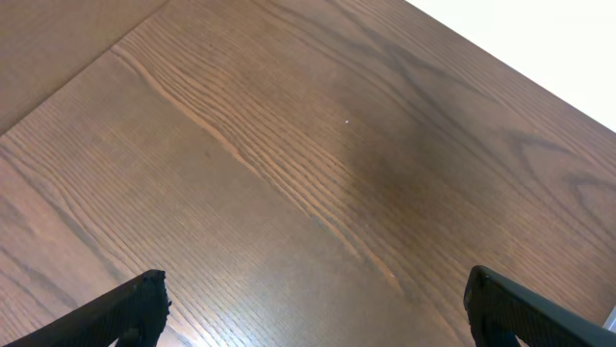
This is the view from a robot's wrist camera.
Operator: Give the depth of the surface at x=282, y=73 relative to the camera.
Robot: 17.2 in.
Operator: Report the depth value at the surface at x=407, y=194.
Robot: 15.3 in.
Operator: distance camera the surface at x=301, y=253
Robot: 14.4 in.
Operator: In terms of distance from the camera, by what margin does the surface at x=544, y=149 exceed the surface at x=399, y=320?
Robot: 2.5 in.
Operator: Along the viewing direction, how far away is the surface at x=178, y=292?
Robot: 13.8 in.
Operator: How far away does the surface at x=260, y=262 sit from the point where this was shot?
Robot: 14.2 in.
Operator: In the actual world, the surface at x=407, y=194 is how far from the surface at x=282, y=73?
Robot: 9.2 in.
